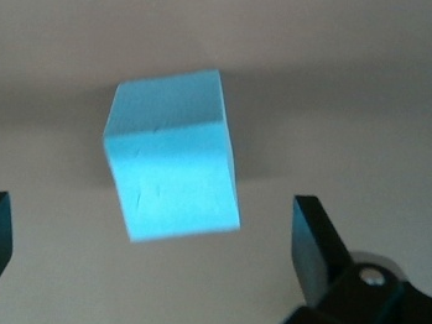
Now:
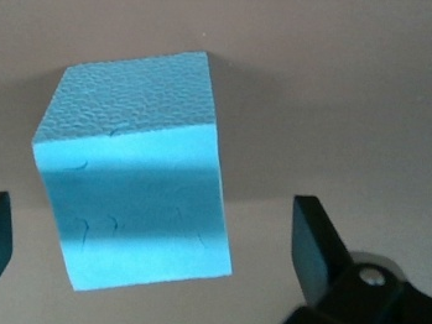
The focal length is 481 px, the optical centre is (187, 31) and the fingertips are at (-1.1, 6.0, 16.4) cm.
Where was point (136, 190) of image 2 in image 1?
[171, 169]
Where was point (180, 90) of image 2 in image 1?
[199, 99]
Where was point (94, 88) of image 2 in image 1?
[141, 98]
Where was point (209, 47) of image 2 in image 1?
[221, 66]
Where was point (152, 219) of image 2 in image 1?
[183, 189]
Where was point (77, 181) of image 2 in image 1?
[133, 163]
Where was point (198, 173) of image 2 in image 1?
[213, 158]
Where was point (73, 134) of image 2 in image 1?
[129, 130]
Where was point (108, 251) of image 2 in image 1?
[154, 212]
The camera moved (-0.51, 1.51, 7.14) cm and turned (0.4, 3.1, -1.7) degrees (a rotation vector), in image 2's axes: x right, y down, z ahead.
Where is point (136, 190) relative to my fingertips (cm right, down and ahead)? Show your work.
Match in image 1: (171, 169)
Lens distortion: small
With the camera's turn undone = (171, 169) rotated by (-0.4, -3.1, 1.7) degrees = (141, 172)
Disparity in y = 172 - 190 = -18 px
Pixels from centre = 172 - 31 = 141 px
Depth = (focal length · move down - pixels from centre · move ahead) / disparity = (481 · 1.51 - 141 · 7.14) / (-18) = (726.31 - 1006.74) / (-18) = -280.43 / (-18) = 15.6 cm
Right of the camera = (x - centre x) · depth / focal length = (136 - 187) · 15.6 / 481 = -1.7 cm
Down from the camera = (y - centre y) · depth / focal length = (190 - 31) · 15.6 / 481 = 5.2 cm
Offset = (right, down, depth) - fingertips = (-1.7, 5.2, 15.6) - (-1.1, 6.0, 16.4) = (-0.6, -0.8, -0.8) cm
Between the fingers? yes
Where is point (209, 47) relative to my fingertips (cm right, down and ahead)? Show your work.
Match in image 1: (221, 66)
Lens distortion: small
With the camera's turn undone = (221, 66) rotated by (-0.4, -3.1, 1.7) degrees = (194, 70)
Disparity in y = 70 - 47 = 23 px
Pixels from centre = 70 - 31 = 39 px
Depth = (focal length · move down - pixels from centre · move ahead) / disparity = (481 · 1.51 - 39 · 7.14) / 23 = (726.31 - 278.46) / 23 = 447.85 / 23 = 19.5 cm
Right of the camera = (x - centre x) · depth / focal length = (209 - 187) · 19.5 / 481 = 0.9 cm
Down from the camera = (y - centre y) · depth / focal length = (47 - 31) · 19.5 / 481 = 0.6 cm
Offset = (right, down, depth) - fingertips = (0.9, 0.6, 19.5) - (-1.1, 6.0, 16.4) = (2.0, -5.4, 3.1) cm
Between the fingers? no
